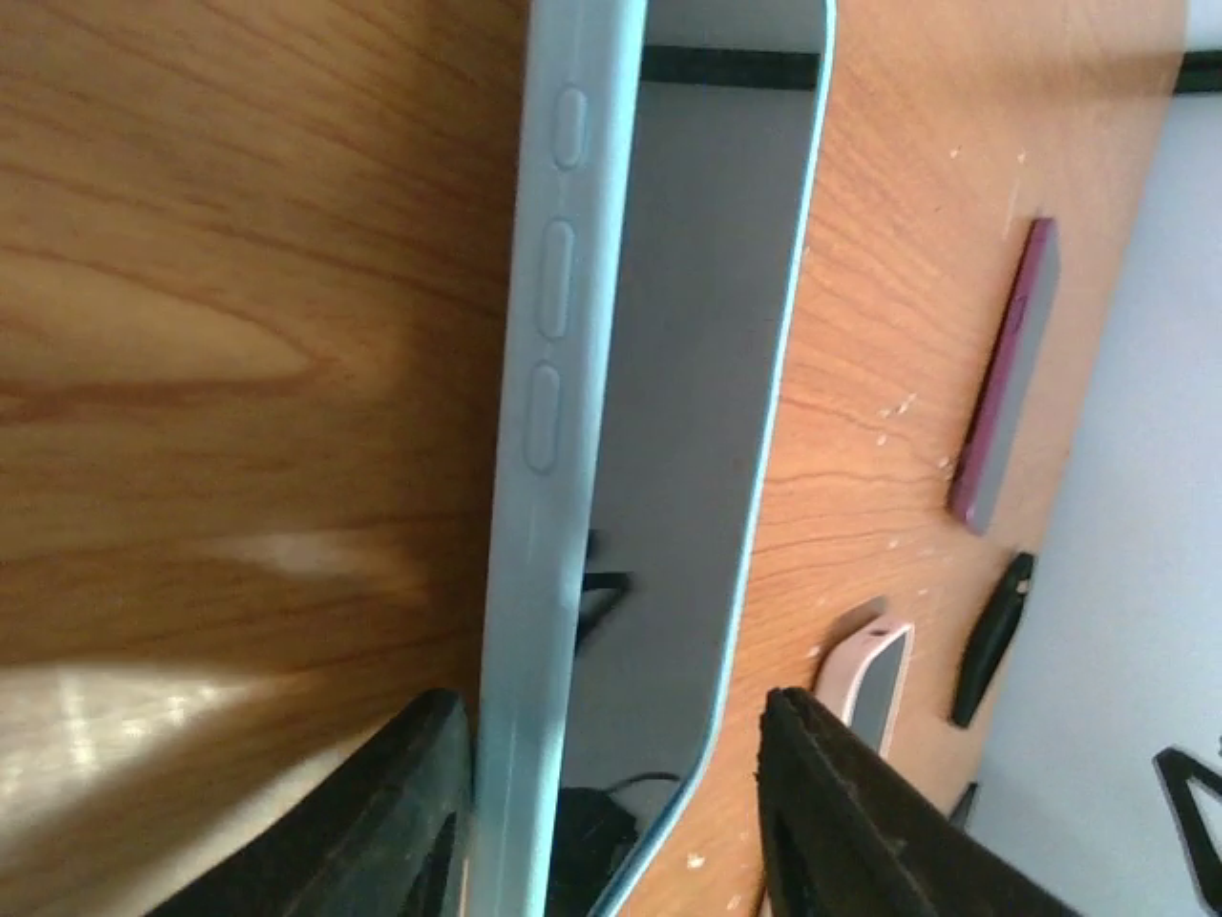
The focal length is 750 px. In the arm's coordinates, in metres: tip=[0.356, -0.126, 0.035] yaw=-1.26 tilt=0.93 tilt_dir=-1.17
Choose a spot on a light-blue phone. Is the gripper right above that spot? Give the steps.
Light-blue phone: at (669, 381)
Spot straight below the gripper: (473, 661)
Offset right in the picture ≈ 0.034 m
Offset up in the picture ≈ 0.036 m
Picture right, in the arm's axes = (cos(yaw), sin(yaw)) = (cos(-1.26), sin(-1.26)) = (0.306, -0.952)
Picture up, in the arm's axes = (-sin(yaw), cos(yaw)) = (0.952, 0.306)
Move = offset right * picture right + offset up * picture up = 0.034 * (0.306, -0.952) + 0.036 * (0.952, 0.306) = (0.045, -0.021) m
Goal = tip + move = (0.356, -0.126) + (0.045, -0.021) = (0.401, -0.147) m
Length of the move = sqrt(0.045^2 + (-0.021)^2) = 0.050 m
Lined up (within 0.02 m)? 0.050 >= 0.02, so no
